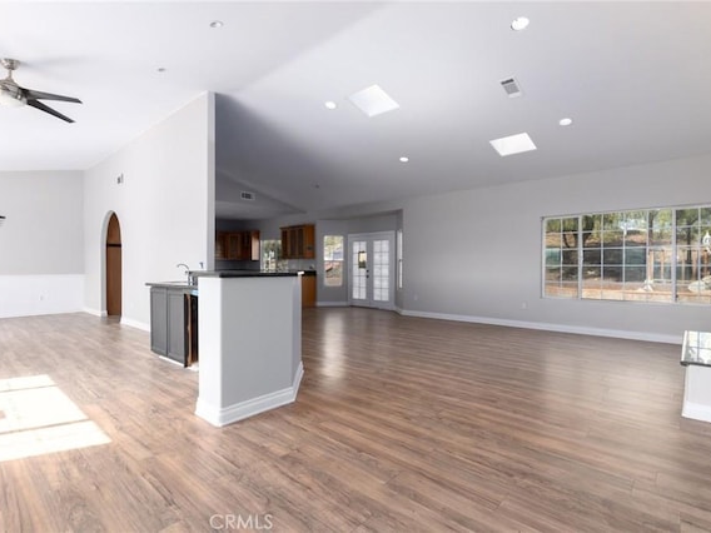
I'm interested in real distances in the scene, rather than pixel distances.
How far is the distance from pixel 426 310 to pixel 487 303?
1477mm

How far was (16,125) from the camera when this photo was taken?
554 centimetres

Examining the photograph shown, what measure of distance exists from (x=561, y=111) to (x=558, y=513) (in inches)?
184

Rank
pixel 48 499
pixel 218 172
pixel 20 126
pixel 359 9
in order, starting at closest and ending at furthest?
pixel 48 499, pixel 359 9, pixel 20 126, pixel 218 172

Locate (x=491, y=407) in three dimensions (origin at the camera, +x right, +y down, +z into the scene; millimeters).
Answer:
(1078, 1120, 3091)

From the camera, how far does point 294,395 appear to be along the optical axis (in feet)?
10.5

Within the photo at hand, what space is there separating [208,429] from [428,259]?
262 inches

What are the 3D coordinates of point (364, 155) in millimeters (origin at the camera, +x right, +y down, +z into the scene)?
(161, -1961, 6835)

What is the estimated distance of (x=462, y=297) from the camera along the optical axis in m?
8.03

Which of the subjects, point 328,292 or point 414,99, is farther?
point 328,292

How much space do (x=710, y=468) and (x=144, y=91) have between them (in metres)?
6.29

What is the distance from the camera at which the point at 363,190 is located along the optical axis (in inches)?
337

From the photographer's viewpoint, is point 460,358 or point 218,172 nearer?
point 460,358

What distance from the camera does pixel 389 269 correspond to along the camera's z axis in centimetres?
999

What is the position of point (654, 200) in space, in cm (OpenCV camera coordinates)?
(454, -100, 595)

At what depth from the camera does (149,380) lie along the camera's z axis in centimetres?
370

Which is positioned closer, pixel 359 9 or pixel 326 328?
pixel 359 9

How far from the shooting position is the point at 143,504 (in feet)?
5.83

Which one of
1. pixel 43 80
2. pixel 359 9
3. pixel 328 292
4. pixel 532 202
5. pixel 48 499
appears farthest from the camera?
pixel 328 292

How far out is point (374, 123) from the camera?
18.7 ft

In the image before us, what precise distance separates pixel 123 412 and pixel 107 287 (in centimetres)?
661

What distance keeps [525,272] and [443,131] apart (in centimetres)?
311

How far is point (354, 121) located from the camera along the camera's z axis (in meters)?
5.70
